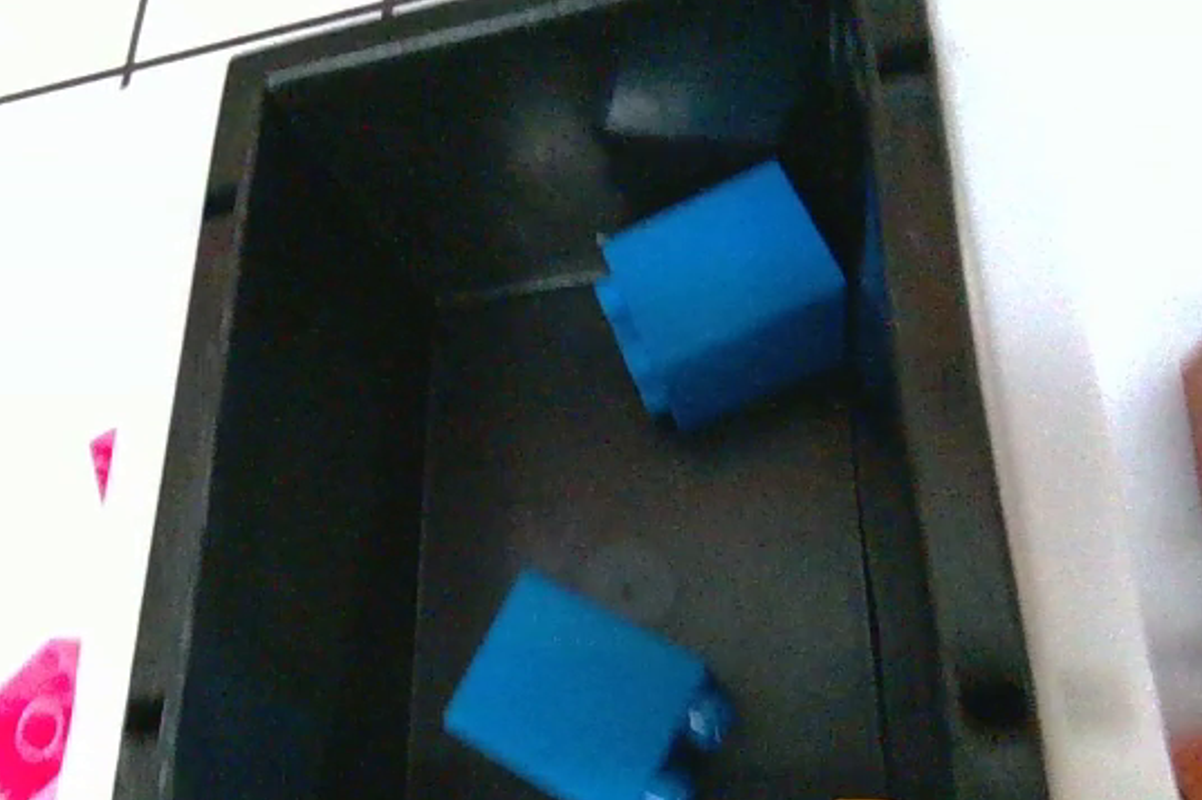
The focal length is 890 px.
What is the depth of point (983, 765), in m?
0.095
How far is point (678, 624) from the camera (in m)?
0.185
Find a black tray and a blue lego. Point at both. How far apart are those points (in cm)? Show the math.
Black tray: pixel (413, 424), depth ≈ 21.0 cm
Blue lego: pixel (720, 294), depth ≈ 17.0 cm
Gap across the image ≈ 6.7 cm
Depth gap = 21.0 - 17.0 = 4.0 cm
Total distance = sqrt(gap across the image^2 + depth gap^2) = sqrt(6.7^2 + 4.0^2) = 7.8 cm
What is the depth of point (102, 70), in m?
0.307
